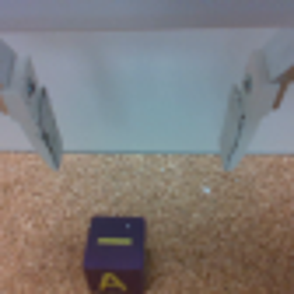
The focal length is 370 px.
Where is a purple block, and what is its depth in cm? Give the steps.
Position in the image: (113, 264)
Endpoints: (85, 255), (141, 255)
Apparent size = 141 − 85 = 56 px
True size ≈ 3.2 cm
Depth = focal length × true size / apparent size = 370 × 3.2 / 56 = 21.1 cm
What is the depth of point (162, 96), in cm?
27.3
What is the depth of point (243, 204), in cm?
27.7
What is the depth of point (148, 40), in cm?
24.2
